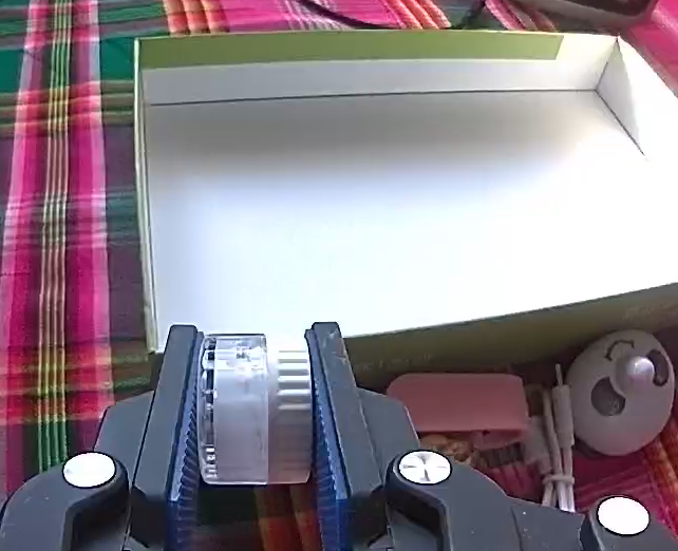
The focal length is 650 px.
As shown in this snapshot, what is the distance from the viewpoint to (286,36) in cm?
25.7

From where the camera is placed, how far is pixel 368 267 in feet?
0.760

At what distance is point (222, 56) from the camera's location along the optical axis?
0.839ft

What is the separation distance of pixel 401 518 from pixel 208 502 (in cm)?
10.9

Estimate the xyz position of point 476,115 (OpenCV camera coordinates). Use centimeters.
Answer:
(6.5, -7.3, 29.3)

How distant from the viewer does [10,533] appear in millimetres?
65

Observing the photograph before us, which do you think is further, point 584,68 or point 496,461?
point 584,68

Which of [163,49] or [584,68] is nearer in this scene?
[163,49]

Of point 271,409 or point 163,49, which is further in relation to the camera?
point 163,49

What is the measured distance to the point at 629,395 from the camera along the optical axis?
0.195 metres

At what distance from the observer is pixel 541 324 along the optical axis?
0.191 meters

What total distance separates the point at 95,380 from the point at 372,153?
144mm

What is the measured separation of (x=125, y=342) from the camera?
198 millimetres

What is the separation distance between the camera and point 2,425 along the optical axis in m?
0.174

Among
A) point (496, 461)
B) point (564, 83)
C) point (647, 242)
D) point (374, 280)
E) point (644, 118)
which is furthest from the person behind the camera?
point (564, 83)

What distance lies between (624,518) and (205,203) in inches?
7.61

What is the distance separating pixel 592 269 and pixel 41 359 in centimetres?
20.5

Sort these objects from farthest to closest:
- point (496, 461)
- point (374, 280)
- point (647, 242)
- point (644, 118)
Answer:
point (644, 118)
point (647, 242)
point (374, 280)
point (496, 461)

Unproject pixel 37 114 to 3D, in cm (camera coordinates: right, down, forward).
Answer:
(-13.0, -6.8, 25.4)

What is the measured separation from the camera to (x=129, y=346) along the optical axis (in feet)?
0.648

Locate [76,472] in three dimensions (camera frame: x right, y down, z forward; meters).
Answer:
(-0.033, 0.027, 0.078)

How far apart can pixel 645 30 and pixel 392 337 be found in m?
0.346

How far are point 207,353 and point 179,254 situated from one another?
0.381 ft
